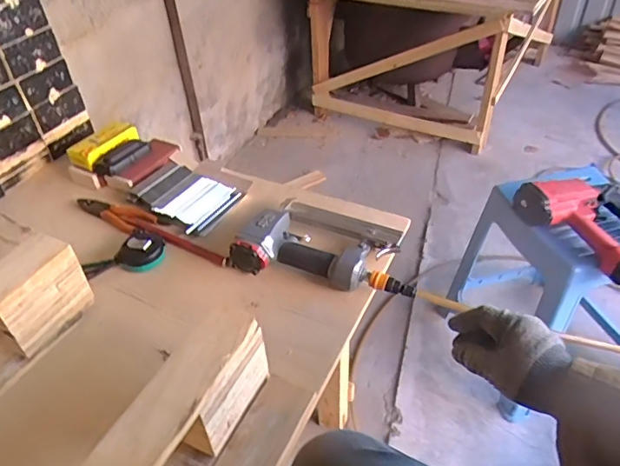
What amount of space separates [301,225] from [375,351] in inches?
24.47

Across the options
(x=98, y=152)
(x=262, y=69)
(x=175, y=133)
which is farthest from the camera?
(x=262, y=69)

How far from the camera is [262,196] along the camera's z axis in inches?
34.29

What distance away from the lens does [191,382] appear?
48.6 centimetres

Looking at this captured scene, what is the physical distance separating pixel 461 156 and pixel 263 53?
84.8 cm

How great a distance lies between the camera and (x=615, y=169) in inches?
66.82

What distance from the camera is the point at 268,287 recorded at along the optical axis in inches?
28.71

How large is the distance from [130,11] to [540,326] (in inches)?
52.15

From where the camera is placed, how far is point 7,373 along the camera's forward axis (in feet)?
2.038

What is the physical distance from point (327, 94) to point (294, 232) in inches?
52.73

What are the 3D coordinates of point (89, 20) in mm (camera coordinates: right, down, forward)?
(-563, -543, 1266)

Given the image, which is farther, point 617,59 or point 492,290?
point 617,59

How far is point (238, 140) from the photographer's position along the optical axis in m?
1.970

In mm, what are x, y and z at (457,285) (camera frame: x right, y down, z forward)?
(387, 138, 1300)

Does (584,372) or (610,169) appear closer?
(584,372)

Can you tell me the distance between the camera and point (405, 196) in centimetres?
182.0

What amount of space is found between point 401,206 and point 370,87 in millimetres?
594

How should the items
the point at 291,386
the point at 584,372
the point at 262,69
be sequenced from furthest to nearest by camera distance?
1. the point at 262,69
2. the point at 291,386
3. the point at 584,372

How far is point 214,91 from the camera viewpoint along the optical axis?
68.51 inches

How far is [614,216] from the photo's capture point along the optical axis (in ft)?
3.223

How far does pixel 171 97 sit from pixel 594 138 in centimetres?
153.6

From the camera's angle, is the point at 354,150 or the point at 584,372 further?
the point at 354,150

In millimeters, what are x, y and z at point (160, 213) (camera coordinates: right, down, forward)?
(-256, -33, 847)
